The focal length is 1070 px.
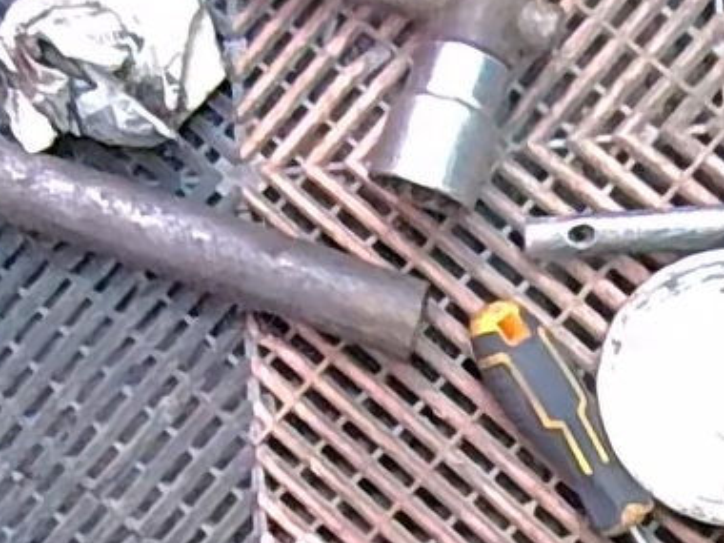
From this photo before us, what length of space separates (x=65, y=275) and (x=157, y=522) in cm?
11.5

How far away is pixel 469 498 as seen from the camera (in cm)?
42.7

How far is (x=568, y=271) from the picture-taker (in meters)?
0.434

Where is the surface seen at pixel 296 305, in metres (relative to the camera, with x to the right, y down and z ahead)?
(-0.026, 0.014, 0.420)

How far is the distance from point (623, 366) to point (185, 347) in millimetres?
182

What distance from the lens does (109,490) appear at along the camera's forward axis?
1.487ft

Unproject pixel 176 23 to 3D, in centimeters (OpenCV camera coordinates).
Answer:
(-7.8, -10.4, 45.8)

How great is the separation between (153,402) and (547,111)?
0.205 m

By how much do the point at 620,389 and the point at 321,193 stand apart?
0.148 meters

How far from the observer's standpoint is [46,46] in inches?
16.11

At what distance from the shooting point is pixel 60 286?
0.469 meters

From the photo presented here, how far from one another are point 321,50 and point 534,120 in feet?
0.315

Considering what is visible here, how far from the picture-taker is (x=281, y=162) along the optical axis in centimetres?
45.9

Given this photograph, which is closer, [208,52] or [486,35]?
[486,35]

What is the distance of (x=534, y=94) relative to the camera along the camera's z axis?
1.449 ft

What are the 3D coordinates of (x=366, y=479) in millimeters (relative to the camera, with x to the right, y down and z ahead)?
(2, 85, 434)

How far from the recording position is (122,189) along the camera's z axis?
1.418ft

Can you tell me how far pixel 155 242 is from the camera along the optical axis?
421 millimetres

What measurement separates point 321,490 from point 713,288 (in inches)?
6.93

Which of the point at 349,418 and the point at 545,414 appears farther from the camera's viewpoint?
the point at 349,418

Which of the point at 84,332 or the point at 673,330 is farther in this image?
the point at 84,332
